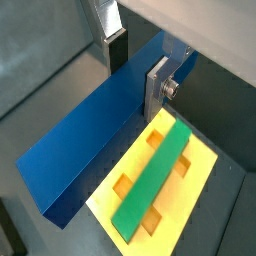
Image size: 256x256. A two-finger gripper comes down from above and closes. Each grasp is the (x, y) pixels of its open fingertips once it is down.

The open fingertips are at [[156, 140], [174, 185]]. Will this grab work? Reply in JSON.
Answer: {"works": true}

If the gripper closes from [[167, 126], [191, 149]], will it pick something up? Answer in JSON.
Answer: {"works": false, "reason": "off_balance"}

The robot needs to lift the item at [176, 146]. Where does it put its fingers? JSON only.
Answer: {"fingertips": [[142, 162], [168, 190]]}

